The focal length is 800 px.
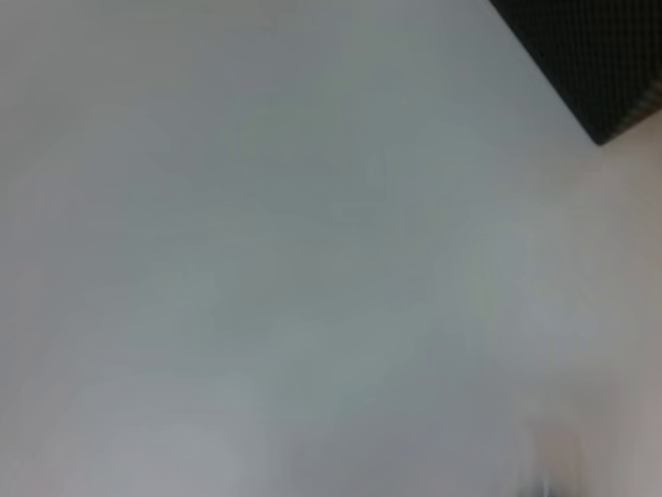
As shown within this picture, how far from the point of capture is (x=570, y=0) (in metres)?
0.186

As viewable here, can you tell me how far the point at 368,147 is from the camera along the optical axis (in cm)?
22.4

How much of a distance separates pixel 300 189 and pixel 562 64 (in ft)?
0.252

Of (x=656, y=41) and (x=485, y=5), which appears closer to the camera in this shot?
(x=656, y=41)

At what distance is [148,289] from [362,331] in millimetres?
60

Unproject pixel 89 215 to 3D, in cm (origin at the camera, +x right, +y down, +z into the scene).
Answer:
(-6.7, -0.9, 22.7)

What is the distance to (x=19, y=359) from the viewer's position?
0.221 metres

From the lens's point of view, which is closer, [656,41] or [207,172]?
[656,41]

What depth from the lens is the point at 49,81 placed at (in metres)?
0.235

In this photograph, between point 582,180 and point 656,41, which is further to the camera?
point 582,180

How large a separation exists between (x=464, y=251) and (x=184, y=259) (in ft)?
0.251

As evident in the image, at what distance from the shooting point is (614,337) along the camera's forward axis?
20.9 cm

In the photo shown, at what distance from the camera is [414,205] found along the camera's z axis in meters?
0.220

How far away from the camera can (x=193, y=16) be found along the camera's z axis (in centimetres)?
23.6

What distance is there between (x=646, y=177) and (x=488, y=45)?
5.7 centimetres

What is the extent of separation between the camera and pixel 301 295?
21.8 centimetres

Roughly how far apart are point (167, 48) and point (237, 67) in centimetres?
2.2

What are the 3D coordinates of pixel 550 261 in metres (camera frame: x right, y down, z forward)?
(0.059, 0.004, 0.214)

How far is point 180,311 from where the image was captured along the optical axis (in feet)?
0.721

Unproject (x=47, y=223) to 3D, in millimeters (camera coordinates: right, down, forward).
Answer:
(-79, -7, 227)

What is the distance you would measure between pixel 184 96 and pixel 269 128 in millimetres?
27
